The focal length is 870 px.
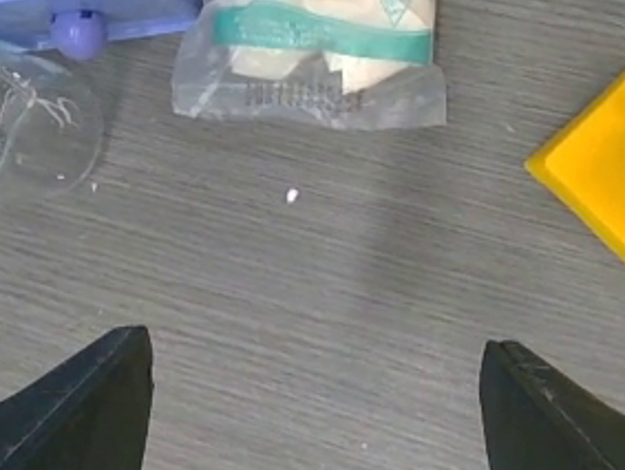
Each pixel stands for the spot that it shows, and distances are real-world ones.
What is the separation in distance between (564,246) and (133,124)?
0.167m

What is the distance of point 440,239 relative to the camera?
30.9 centimetres

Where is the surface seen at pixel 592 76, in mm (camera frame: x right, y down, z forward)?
(95, -54, 293)

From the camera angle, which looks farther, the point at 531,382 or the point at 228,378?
the point at 228,378

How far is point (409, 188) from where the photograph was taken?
1.021 feet

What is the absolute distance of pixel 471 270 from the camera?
30.7 centimetres

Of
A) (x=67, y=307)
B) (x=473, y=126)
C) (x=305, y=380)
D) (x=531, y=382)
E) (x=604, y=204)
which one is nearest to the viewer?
(x=531, y=382)

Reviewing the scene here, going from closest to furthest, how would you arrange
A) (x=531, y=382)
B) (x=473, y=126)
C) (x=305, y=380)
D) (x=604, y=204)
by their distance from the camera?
(x=531, y=382) → (x=604, y=204) → (x=473, y=126) → (x=305, y=380)

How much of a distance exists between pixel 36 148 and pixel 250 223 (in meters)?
0.081

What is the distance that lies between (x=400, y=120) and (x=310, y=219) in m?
0.050

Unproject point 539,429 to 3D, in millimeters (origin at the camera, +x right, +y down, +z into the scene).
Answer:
(29, 25, 110)

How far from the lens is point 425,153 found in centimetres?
30.9

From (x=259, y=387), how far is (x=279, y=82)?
0.115 meters

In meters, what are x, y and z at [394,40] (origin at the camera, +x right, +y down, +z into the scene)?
(0.027, -0.064, 0.289)

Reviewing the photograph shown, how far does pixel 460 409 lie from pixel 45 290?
0.171 meters

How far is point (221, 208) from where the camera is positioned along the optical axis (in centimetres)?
32.9

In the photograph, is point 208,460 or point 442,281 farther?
point 208,460

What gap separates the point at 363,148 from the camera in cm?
31.4

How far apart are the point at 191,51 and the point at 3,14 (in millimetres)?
61

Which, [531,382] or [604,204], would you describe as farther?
[604,204]

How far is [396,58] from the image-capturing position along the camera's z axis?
0.951 ft

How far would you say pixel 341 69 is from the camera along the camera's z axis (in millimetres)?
292

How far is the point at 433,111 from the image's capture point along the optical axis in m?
0.301
